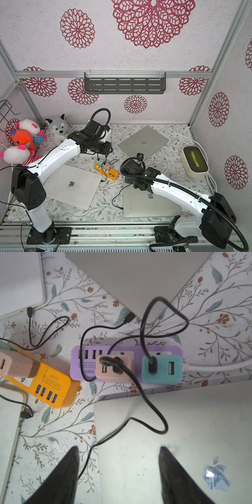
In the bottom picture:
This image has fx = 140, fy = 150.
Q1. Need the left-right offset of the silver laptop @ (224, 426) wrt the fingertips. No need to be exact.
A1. Just about 5 inches to the right.

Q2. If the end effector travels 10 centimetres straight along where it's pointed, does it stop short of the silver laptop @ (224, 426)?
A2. no

